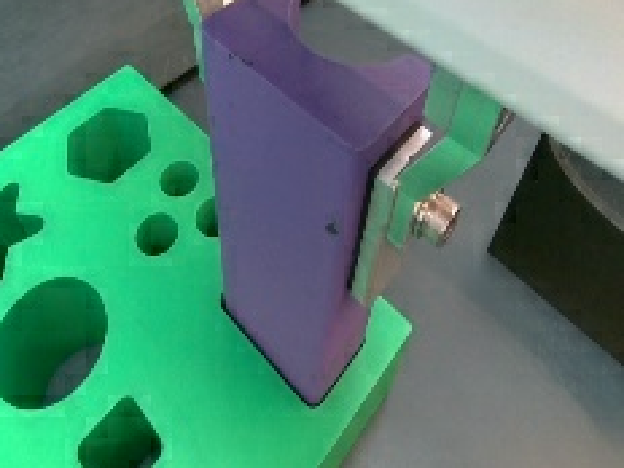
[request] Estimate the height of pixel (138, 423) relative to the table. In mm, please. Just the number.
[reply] 29
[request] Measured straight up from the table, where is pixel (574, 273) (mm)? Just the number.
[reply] 24
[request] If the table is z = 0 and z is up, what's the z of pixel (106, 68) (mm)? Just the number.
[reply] 28
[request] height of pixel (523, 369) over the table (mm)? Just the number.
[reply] 0
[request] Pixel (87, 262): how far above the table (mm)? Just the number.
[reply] 49
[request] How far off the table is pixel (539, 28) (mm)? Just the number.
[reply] 180
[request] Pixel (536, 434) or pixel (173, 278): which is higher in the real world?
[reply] pixel (173, 278)
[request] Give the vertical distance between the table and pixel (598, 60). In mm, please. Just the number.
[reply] 179
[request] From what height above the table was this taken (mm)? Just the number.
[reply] 213
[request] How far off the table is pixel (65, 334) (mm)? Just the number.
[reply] 16
